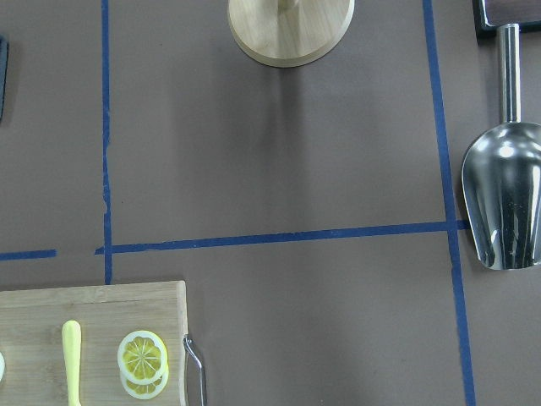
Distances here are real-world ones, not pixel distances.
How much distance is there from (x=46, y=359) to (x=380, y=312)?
39.6 cm

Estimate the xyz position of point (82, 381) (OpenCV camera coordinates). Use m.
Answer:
(-0.221, 0.210, 0.455)

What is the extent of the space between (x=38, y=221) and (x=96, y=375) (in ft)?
0.686

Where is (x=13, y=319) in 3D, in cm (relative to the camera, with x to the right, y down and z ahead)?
(-31.7, 14.5, 47.9)

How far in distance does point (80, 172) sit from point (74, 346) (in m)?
0.211

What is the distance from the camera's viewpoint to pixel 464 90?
429 millimetres

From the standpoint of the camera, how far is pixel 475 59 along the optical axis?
0.430 metres

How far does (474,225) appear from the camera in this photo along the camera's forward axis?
0.395 meters

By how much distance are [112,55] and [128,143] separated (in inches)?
4.77

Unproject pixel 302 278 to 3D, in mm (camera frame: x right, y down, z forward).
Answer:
(35, 87, 440)

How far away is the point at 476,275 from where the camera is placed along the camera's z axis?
410 mm

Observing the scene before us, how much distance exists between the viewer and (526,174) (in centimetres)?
37.9

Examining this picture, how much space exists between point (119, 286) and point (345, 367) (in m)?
0.273

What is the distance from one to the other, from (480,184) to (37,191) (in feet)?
1.729

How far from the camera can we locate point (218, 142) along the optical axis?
47.2cm

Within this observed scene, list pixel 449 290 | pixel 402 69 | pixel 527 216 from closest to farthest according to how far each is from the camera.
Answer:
pixel 527 216, pixel 449 290, pixel 402 69

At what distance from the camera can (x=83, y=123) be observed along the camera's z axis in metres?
0.506

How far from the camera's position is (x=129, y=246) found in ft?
1.572

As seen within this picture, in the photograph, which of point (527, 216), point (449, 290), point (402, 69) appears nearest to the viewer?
point (527, 216)

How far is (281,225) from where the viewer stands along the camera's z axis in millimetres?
450

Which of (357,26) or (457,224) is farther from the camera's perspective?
(357,26)

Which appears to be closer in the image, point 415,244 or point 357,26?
point 415,244

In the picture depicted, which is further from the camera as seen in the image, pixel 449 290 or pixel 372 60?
pixel 372 60
